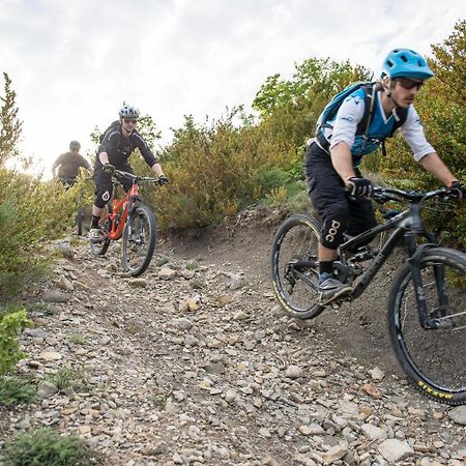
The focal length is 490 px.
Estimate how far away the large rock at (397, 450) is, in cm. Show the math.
Edges: (378, 450), (413, 450)
Real size ≈ 23.9 cm
Apparent size = 413 - 378 = 35 px
Distance from the camera = focal length · real size / apparent size = 490 · 23.9 / 35 = 334.6 cm
